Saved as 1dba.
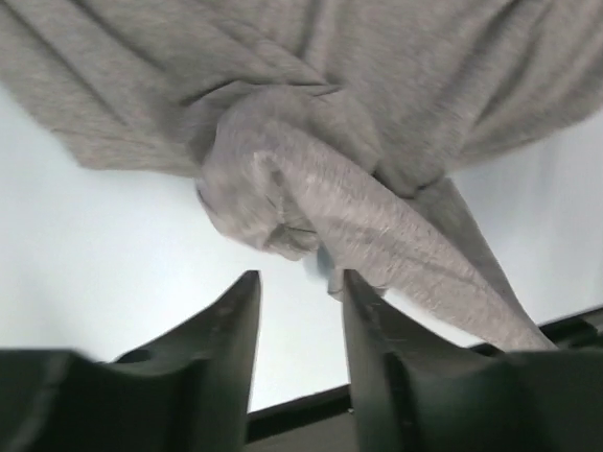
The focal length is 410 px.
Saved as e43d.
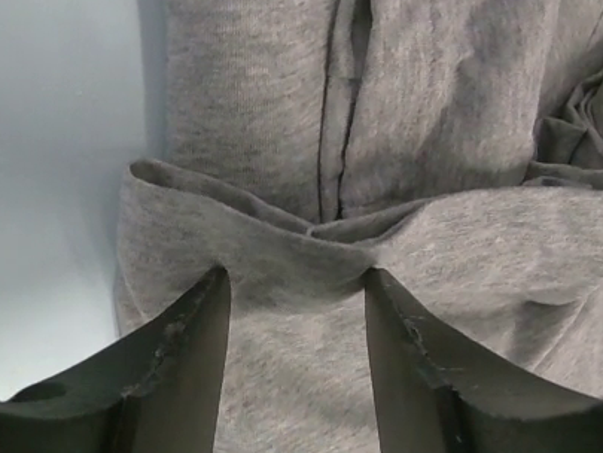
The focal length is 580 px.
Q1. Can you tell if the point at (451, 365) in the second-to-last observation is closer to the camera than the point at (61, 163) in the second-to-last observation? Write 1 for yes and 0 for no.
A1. 1

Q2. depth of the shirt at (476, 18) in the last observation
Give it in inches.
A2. 6.2in.

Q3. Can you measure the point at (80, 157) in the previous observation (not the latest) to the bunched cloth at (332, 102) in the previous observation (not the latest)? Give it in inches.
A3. 6.4in.

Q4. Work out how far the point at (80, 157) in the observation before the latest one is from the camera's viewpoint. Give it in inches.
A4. 9.8in.

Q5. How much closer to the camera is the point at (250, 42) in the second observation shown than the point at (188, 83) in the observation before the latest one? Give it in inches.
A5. 4.5in.

